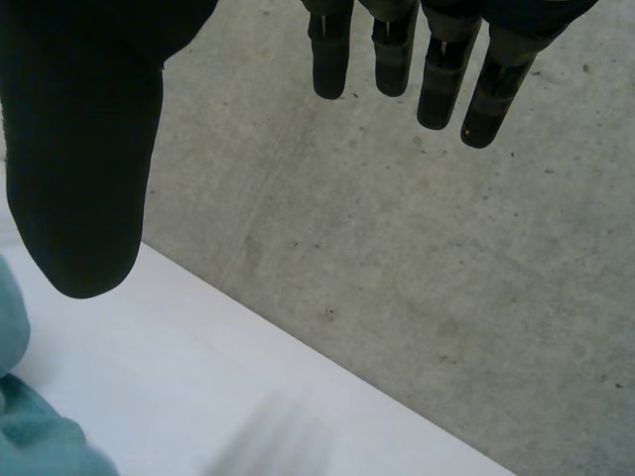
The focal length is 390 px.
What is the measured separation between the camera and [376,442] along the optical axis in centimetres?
54.4

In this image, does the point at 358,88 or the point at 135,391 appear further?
the point at 358,88

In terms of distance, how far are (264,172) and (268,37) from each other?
234mm

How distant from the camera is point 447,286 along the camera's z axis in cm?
63.7

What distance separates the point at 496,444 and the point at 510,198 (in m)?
0.40

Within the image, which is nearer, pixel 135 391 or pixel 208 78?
pixel 135 391

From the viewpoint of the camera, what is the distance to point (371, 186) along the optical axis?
65.6 cm

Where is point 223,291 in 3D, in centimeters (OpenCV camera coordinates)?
(-17.2, 10.7, 74.5)

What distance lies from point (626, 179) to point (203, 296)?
0.69 metres

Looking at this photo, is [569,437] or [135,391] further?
[569,437]

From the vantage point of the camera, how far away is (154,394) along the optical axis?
0.45 m

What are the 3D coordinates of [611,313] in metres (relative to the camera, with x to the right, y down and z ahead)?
(0.445, 0.118, 0.578)

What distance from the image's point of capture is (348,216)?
670mm

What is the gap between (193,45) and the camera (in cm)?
72.0

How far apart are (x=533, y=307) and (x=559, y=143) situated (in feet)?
0.83

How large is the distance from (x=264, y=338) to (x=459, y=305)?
0.33 metres

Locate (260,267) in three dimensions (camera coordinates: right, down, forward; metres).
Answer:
(-0.099, 0.060, 0.722)

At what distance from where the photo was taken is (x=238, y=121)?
2.324 ft

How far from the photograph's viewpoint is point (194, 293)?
696 millimetres

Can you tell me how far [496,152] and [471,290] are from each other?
0.22 m

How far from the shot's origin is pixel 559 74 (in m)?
0.57
